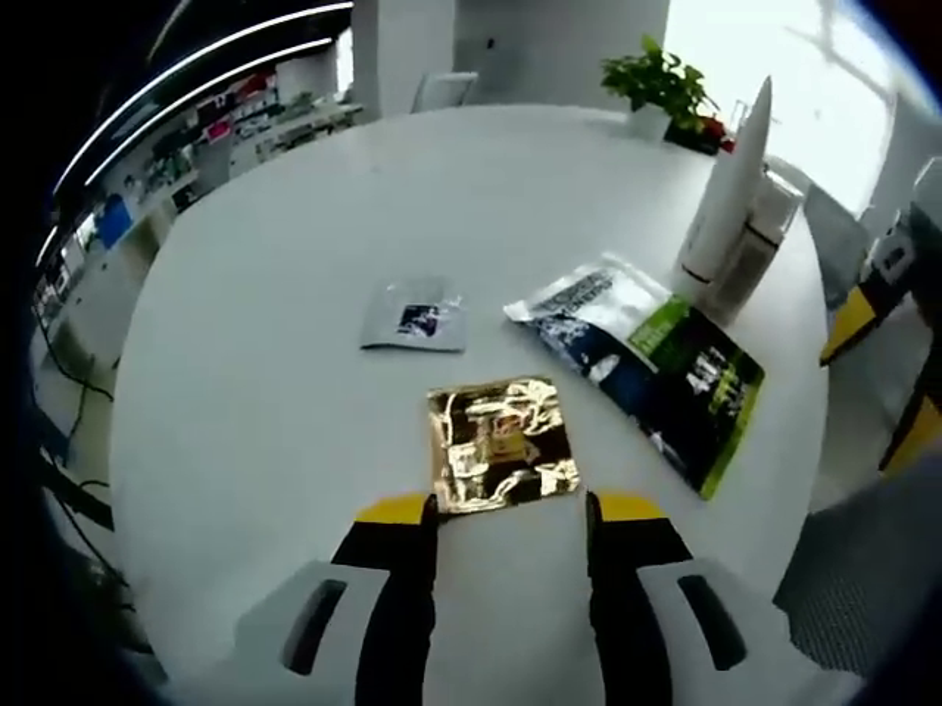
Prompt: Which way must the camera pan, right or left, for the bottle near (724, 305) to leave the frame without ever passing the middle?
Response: left

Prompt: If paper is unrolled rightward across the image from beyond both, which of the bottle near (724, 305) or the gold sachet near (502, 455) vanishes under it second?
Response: the bottle

